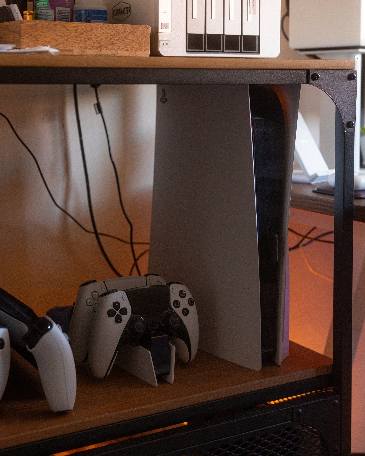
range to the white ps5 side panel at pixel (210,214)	1078 millimetres.
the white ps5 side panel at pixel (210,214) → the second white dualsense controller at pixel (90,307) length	213 millimetres.
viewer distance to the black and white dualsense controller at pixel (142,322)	994 millimetres.
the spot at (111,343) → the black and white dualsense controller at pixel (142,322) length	49 millimetres.
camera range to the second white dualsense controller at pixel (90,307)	1030 millimetres.
